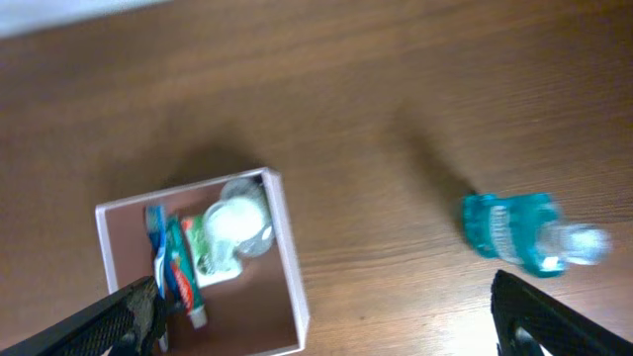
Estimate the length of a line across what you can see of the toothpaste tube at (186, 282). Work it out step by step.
Physical size ≈ 14.3 cm
Edge pixels: (167, 220), (200, 327)
Size in the image = √((200 - 167)² + (327 - 220)²) = 112 px
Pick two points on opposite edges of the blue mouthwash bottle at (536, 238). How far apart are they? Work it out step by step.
Physical size ≈ 7.4 cm
Edge pixels: (535, 194), (537, 276)
Size in the image = √((537 - 535)² + (276 - 194)²) = 82 px
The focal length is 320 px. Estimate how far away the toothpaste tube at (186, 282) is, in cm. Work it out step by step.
Distance from the camera = focal length × physical size / size in the image = 320 × 14.3 / 112 = 40.9 cm
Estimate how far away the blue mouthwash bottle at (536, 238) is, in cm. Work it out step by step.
Distance from the camera = focal length × physical size / size in the image = 320 × 7.4 / 82 = 28.9 cm
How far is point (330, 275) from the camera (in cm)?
41.7
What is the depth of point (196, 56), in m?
0.45
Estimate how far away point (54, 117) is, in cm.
45.3
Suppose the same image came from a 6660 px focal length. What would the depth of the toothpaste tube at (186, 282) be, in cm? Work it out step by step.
Distance from the camera = focal length × physical size / size in the image = 6660 × 14.3 / 112 = 850.3 cm
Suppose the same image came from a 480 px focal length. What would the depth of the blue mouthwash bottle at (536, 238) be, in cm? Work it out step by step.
Distance from the camera = focal length × physical size / size in the image = 480 × 7.4 / 82 = 43.3 cm
